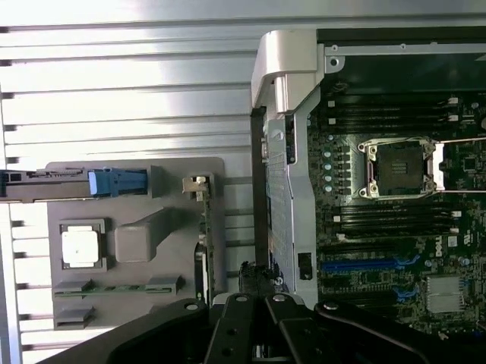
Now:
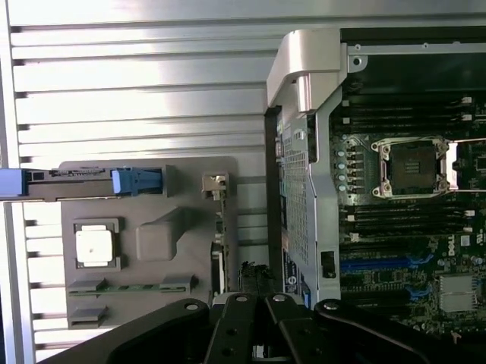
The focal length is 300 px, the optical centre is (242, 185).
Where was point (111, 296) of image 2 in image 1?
[96, 296]
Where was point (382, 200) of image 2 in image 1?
[369, 201]
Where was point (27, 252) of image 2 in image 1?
[14, 253]
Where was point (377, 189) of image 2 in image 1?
[364, 190]
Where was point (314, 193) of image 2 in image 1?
[291, 195]
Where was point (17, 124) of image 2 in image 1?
[4, 125]
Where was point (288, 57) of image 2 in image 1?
[265, 57]
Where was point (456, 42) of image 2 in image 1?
[434, 42]
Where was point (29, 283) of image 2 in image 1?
[16, 284]
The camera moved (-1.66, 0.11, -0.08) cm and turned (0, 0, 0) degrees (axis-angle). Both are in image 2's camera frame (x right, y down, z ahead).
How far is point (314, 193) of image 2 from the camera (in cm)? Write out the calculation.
Match in image 1: (291, 195)
Lens distortion: small
Without the rotation = (291, 195) rotated by (0, 0, 0) degrees = (291, 195)
Disparity in x = 291 - 314 = -23 px
Pixels from centre = 291 - 242 = 49 px
Depth = (focal length * move right - pixels from centre * move ahead) / disparity = (300 * (-1.66) - 49 * (-0.08)) / (-23) = (-498 - (-3.92)) / (-23) = -494.08 / (-23) = 21.5 cm
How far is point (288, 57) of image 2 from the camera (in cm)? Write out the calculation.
Match in image 1: (265, 57)
Lens distortion: small
Without the rotation = (265, 57) rotated by (0, 0, 0) degrees = (265, 57)
Disparity in x = 265 - 288 = -23 px
Pixels from centre = 265 - 242 = 23 px
Depth = (focal length * move right - pixels from centre * move ahead) / disparity = (300 * (-1.66) - 23 * (-0.08)) / (-23) = (-498 - (-1.84)) / (-23) = -496.16 / (-23) = 21.6 cm
